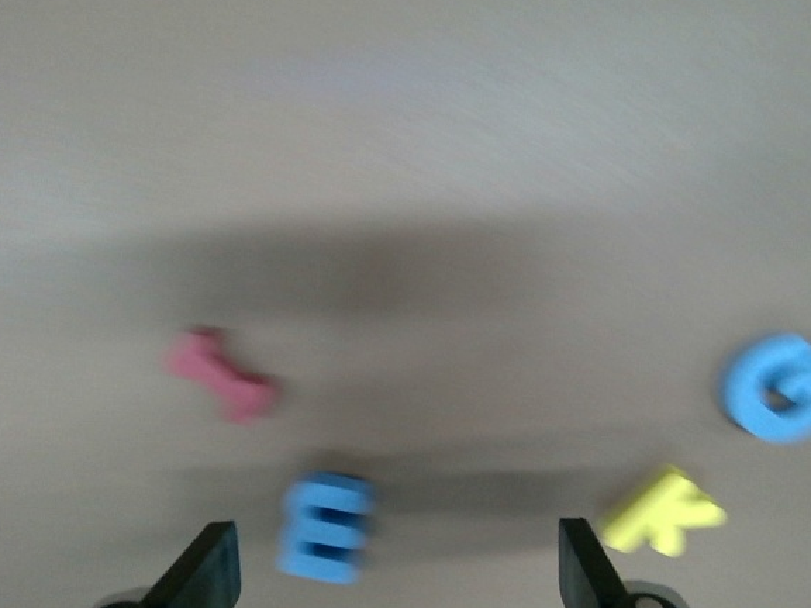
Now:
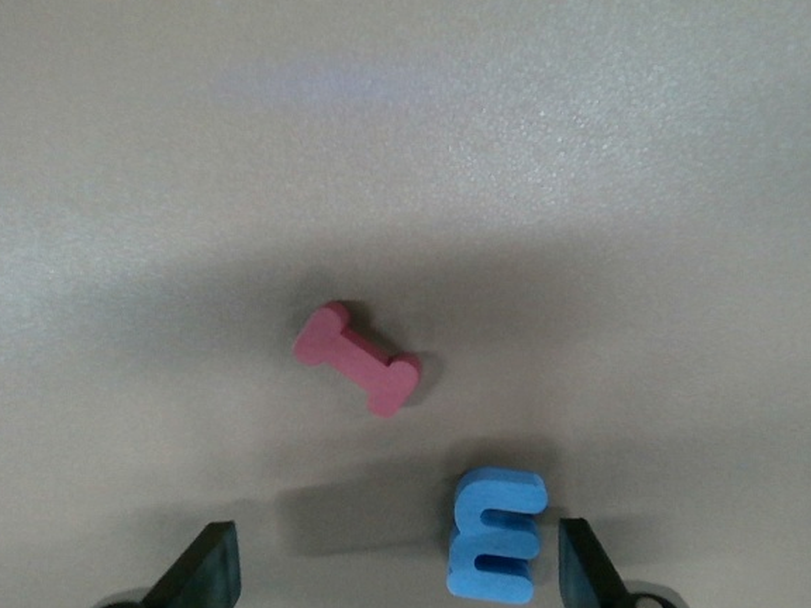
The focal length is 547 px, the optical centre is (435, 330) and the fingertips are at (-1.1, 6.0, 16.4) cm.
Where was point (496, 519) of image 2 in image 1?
[324, 515]
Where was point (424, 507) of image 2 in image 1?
[264, 501]
